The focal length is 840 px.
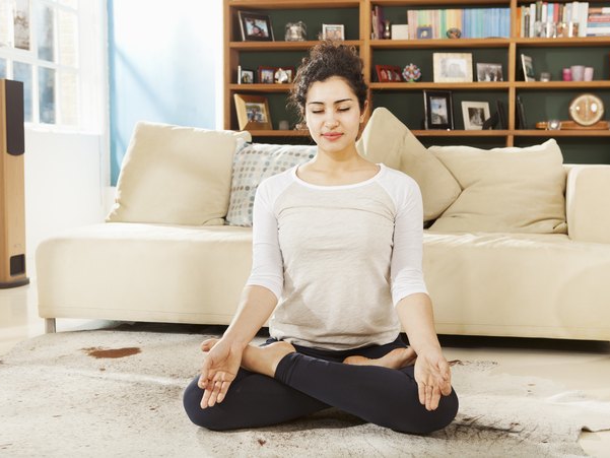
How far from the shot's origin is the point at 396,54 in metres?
5.92

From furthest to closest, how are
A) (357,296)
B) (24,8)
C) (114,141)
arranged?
1. (114,141)
2. (24,8)
3. (357,296)

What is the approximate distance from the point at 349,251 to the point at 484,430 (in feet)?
1.70

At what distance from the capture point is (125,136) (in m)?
6.29

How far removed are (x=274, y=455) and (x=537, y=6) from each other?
4.48 meters

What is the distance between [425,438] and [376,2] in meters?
4.32

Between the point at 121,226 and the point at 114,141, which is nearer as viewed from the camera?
the point at 121,226

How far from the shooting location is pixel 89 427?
198 cm

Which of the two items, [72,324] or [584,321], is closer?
[584,321]

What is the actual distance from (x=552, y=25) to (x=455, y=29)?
2.04ft

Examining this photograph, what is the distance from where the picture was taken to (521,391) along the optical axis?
2.33 m

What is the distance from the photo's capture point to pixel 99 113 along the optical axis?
6.23 metres

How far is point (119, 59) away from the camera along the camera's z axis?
247 inches

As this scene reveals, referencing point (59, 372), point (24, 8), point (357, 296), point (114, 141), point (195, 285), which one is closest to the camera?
point (357, 296)

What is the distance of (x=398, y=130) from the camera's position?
341 cm

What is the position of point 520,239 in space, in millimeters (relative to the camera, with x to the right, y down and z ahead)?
(753, 35, 2953)

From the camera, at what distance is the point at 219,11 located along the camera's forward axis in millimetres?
6069

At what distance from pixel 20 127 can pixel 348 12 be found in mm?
2573

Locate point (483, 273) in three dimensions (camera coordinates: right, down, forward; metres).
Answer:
(0.60, 0.15, 2.83)

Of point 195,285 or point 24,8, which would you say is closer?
point 195,285

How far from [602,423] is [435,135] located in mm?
3907

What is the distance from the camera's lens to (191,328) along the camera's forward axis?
3.25 m

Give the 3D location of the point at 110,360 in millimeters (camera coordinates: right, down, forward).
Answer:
(-617, 415, 2671)
